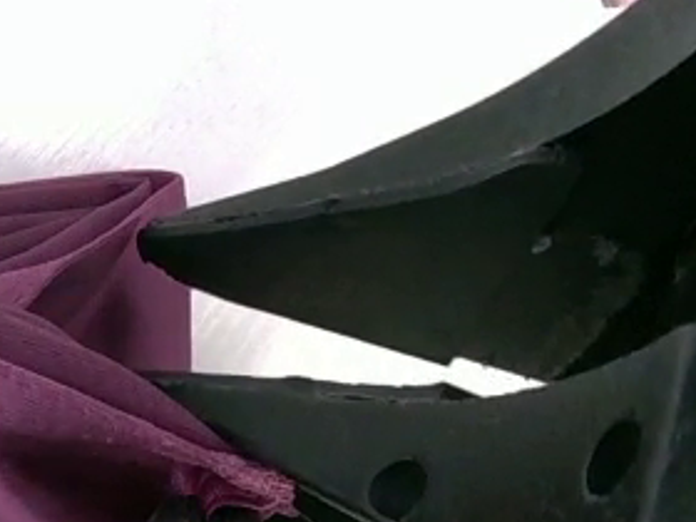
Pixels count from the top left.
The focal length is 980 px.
Guess how far the spot at <386, 242> is from the lens. Roughly is fine.
about 6 inches

Compare the spot at <187, 339> with the spot at <68, 418>: which one is closer to the camera?
the spot at <68, 418>

How far is the spot at <386, 242> from the spot at <68, 418>? Roughly is fine.
about 2 inches

Distance, the spot at <354, 461> to the spot at <187, 339>? Roughly is fine.
about 3 inches

closest to cam between the spot at <354, 461> and the spot at <575, 282>?
the spot at <354, 461>

Tell me if the spot at <351, 202> is beyond 3 inches from the camera.
yes

Camera-to-spot at <463, 304> range? Roughly is fine.
about 6 inches

